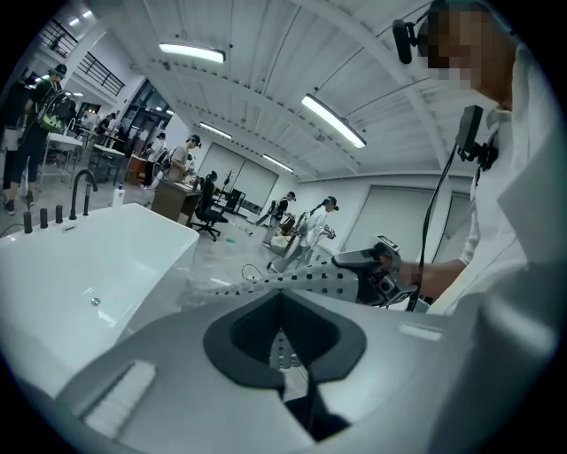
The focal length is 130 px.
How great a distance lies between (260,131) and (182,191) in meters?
3.070

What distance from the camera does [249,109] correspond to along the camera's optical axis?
8.326 ft

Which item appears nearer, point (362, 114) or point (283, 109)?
point (362, 114)

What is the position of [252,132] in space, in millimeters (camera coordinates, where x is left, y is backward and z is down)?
(924, -3659, -2901)

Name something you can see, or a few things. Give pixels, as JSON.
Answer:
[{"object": "mat", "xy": [310, 283]}]

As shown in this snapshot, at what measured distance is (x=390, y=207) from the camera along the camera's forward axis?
7.487 feet

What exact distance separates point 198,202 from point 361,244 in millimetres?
3442

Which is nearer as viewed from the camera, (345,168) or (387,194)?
(387,194)

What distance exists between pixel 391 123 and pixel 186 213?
378.7cm

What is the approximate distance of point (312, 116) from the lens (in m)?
2.054

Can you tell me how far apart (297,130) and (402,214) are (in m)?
2.890

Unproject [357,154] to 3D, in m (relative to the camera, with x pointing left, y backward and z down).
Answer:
(-1.655, -2.529, -1.553)

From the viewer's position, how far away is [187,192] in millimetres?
1610

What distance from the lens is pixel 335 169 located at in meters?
3.823

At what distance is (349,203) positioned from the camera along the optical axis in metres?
3.180

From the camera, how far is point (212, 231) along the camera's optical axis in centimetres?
243.5

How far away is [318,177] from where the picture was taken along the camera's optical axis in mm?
4577

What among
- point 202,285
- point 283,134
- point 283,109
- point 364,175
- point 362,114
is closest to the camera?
point 202,285
